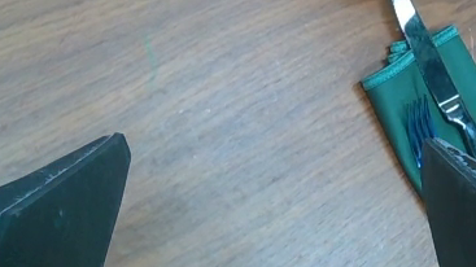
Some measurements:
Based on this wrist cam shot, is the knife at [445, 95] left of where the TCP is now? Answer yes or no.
no
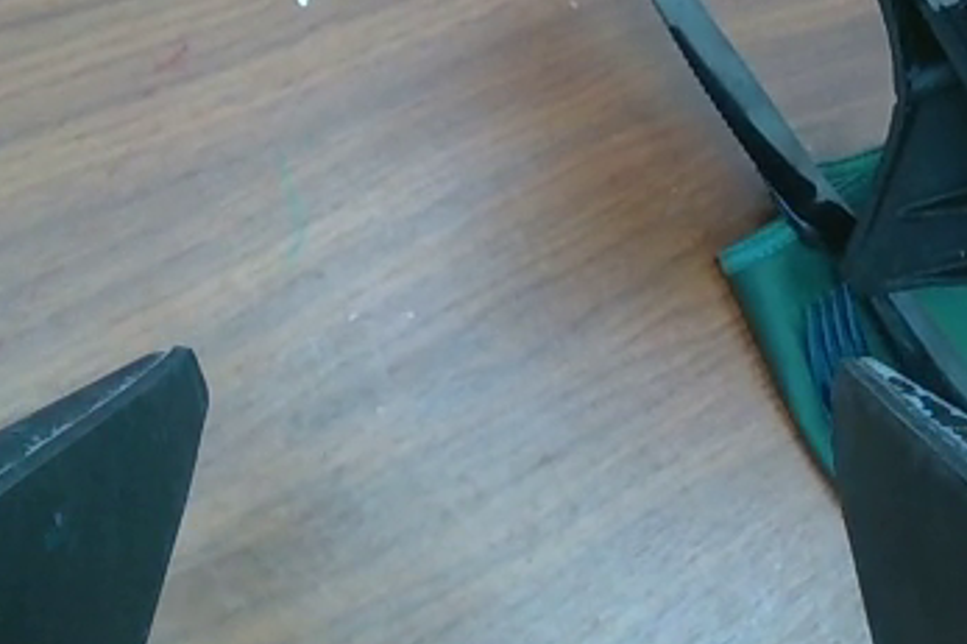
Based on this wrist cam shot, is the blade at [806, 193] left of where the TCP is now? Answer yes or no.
no
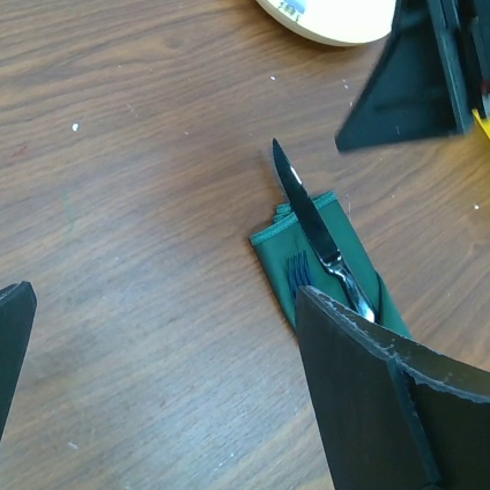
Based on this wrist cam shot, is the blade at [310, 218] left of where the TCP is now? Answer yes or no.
no
